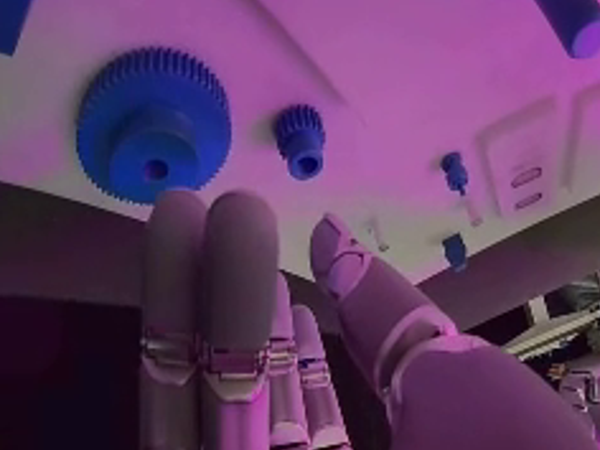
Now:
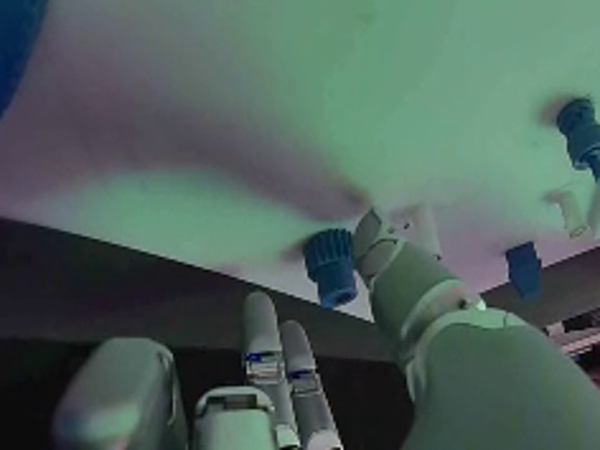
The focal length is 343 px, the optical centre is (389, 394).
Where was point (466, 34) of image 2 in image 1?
[379, 145]
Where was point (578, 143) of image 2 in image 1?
[452, 176]
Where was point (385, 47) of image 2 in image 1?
[345, 157]
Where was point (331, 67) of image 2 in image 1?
[323, 167]
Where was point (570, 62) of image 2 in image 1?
[436, 140]
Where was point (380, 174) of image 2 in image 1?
[350, 206]
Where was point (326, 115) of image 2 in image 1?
[322, 185]
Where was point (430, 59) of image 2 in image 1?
[365, 157]
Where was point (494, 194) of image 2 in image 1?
[419, 207]
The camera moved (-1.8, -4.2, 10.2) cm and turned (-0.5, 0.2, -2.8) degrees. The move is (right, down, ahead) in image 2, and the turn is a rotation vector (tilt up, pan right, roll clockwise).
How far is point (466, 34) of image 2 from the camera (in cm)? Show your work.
In image 1: (379, 145)
Lens distortion: too large to triangulate
Depth by eye ≈ 6.0 cm
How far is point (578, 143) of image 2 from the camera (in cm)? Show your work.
In image 1: (452, 176)
Lens distortion: too large to triangulate
Depth by eye ≈ 8.7 cm
